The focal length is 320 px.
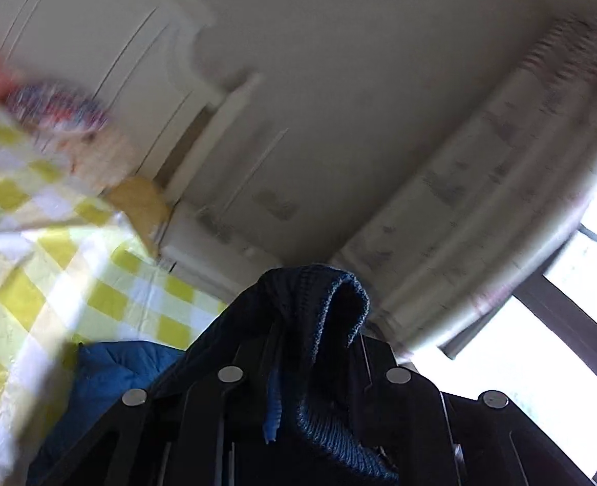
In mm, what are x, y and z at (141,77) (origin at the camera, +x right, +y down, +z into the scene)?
(-554, -565, 893)

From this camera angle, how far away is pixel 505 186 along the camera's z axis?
0.837 m

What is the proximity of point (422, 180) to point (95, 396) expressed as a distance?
45.55 inches

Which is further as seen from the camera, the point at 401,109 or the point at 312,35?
the point at 401,109

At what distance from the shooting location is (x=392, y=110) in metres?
1.171

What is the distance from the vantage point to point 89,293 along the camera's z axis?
0.357 m

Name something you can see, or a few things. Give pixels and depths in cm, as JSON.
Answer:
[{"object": "striped curtain", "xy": [520, 179], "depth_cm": 79.3}]

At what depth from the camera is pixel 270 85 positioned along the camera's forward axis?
103.8cm

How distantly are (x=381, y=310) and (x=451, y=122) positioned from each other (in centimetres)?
88.9

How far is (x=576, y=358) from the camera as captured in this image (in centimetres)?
73.4

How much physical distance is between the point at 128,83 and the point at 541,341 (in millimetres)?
1753

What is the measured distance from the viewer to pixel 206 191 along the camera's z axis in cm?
116.3

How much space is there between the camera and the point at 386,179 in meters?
1.309

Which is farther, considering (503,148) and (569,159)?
(503,148)

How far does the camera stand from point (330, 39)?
999mm

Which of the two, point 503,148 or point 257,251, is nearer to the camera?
point 503,148

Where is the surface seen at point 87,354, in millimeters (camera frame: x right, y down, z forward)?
(-235, 123, 278)

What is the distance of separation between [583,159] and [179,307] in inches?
42.48
